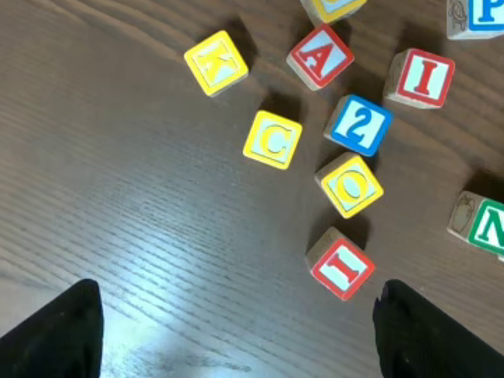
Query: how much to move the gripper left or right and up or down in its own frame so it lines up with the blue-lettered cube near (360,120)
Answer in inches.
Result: The gripper should go 3.0 in right and 1.4 in down.
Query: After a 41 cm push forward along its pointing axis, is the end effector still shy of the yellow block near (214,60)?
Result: no
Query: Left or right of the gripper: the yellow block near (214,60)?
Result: Left for the yellow block near (214,60).
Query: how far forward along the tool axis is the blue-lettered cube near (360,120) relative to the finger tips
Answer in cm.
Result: Still 18.4 cm.
